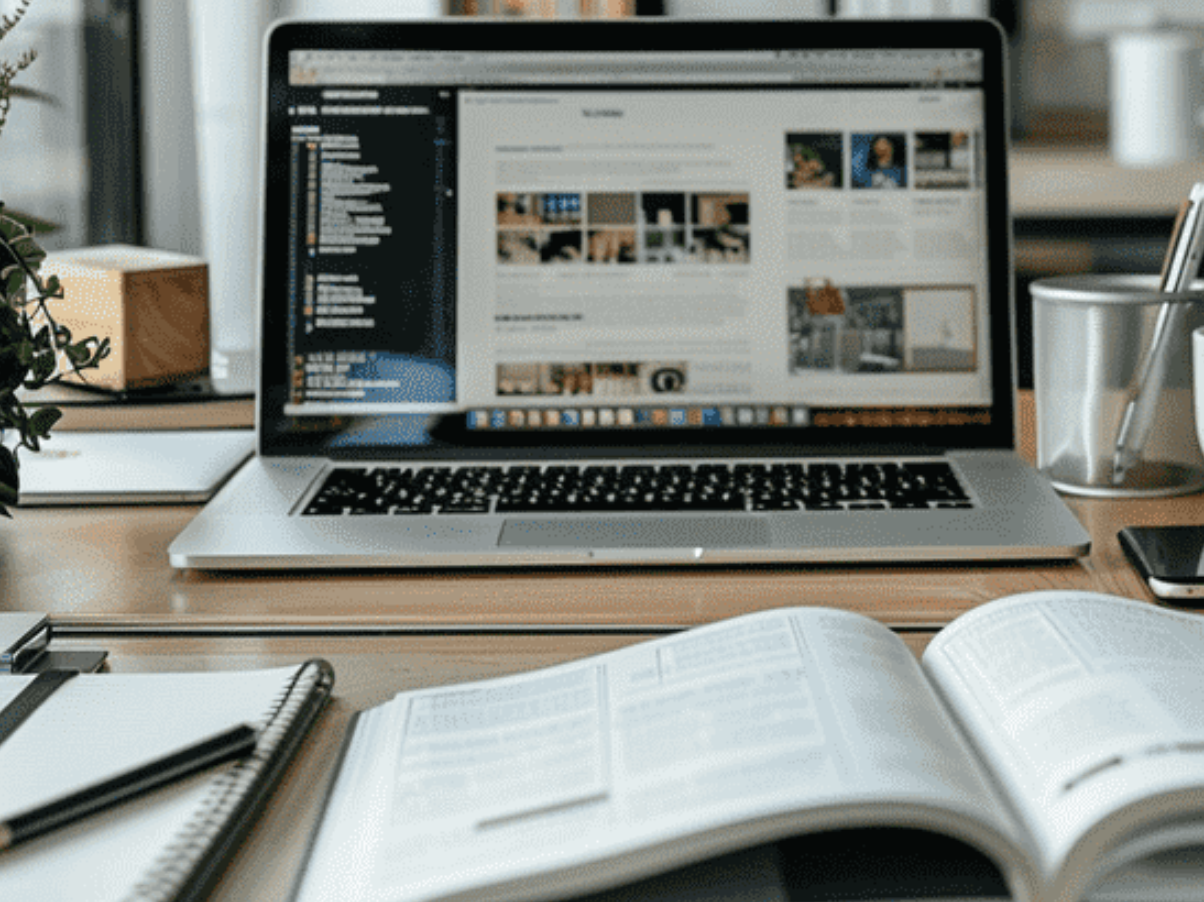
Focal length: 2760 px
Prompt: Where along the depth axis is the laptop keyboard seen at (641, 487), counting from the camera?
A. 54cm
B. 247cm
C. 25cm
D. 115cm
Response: D. 115cm

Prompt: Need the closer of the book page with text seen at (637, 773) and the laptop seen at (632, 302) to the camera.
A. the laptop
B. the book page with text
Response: B. the book page with text

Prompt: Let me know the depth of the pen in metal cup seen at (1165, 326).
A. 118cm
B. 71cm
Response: A. 118cm

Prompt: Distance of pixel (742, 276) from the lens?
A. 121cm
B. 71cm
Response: A. 121cm

